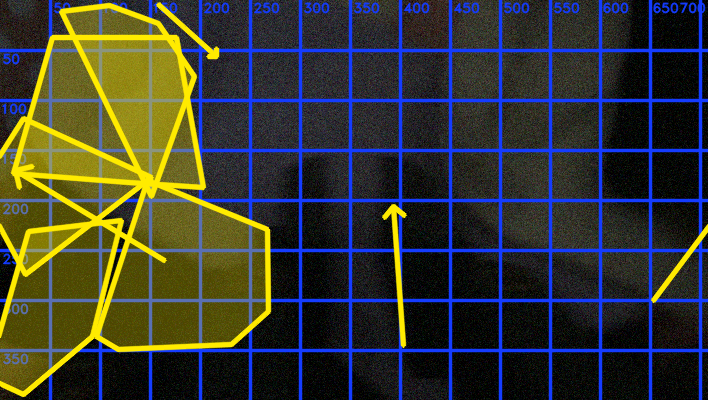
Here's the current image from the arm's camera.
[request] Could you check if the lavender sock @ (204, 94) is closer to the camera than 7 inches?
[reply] Yes.
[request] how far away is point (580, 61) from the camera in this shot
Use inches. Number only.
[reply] 4.4
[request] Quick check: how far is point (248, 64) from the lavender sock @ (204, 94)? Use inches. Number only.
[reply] 0.5
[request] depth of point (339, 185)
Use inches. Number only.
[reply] 4.4
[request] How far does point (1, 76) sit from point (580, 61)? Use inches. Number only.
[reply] 5.8
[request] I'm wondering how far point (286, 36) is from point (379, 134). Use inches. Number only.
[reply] 1.4
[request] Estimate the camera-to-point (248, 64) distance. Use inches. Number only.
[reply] 4.9
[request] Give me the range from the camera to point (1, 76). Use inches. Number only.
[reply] 5.1
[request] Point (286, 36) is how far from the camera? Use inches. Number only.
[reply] 4.9
